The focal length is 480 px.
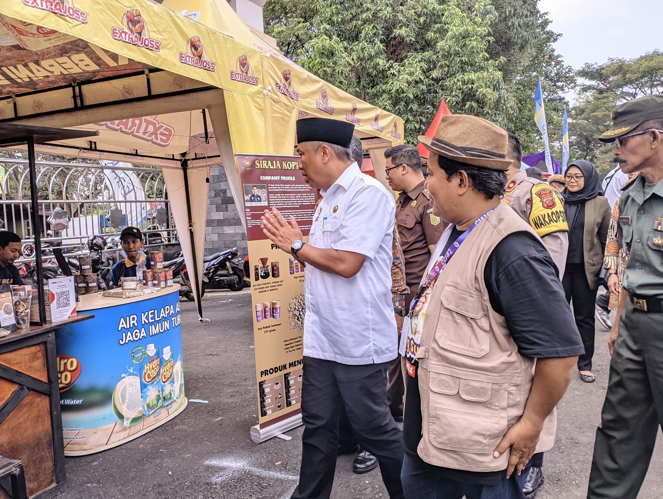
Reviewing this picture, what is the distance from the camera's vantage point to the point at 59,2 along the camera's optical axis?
240 centimetres

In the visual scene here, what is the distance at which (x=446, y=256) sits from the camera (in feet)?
5.00

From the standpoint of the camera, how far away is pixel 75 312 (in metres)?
3.22

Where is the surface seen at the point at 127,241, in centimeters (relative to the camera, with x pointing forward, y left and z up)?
(521, 221, 8)

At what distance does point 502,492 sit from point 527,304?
61 cm

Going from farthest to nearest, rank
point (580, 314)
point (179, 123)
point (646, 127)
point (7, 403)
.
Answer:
point (179, 123) > point (580, 314) > point (7, 403) > point (646, 127)

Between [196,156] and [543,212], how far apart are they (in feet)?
17.7

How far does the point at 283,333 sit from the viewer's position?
361cm

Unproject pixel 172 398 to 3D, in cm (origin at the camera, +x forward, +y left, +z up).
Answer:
(400, 133, -125)

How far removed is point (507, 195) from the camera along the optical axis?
2.96 metres

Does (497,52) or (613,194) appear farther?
(497,52)

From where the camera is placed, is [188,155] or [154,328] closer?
[154,328]

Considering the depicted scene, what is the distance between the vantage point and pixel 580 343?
4.27ft

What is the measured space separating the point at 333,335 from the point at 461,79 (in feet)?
31.1

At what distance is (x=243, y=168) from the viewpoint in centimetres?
323

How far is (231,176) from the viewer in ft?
13.0

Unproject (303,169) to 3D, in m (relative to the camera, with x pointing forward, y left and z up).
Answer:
(2.46, 0.14, 0.41)

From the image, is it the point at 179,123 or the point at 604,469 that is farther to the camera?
the point at 179,123

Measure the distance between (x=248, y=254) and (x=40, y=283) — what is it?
4.20 feet

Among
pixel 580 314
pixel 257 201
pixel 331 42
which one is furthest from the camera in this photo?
pixel 331 42

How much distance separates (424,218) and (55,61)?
3313 mm

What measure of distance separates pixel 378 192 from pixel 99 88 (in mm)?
3424

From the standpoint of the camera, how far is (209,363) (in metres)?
5.45
